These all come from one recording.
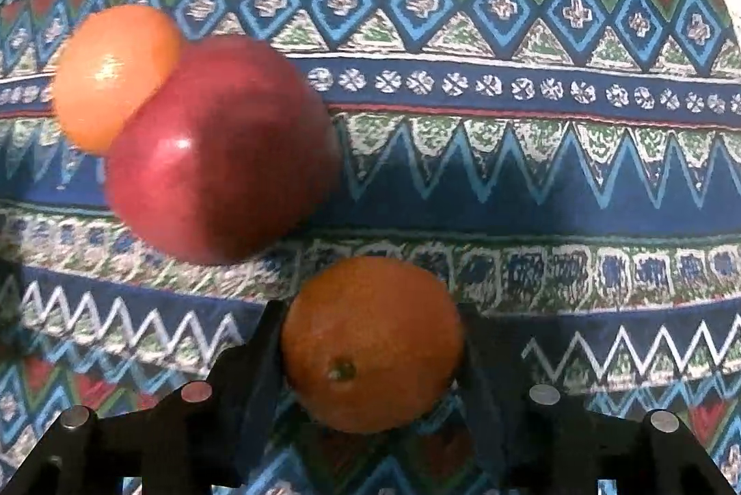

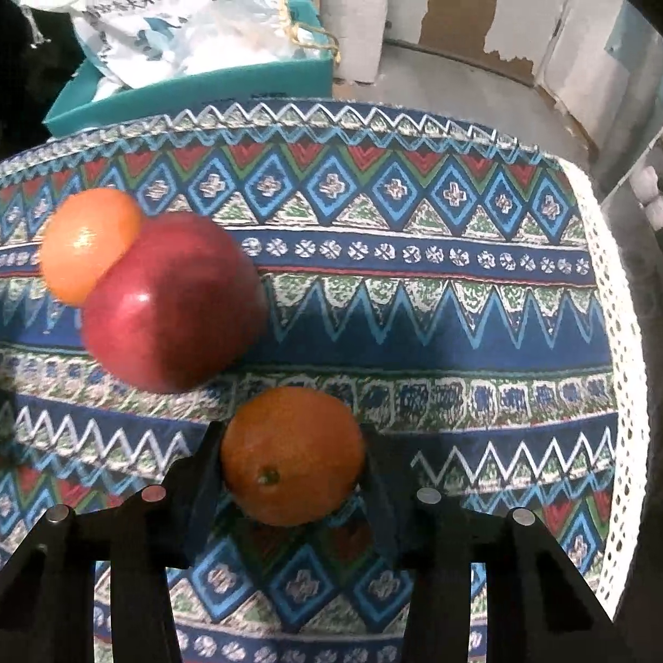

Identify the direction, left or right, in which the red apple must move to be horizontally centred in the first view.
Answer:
Right
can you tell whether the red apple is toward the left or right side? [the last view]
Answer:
Left
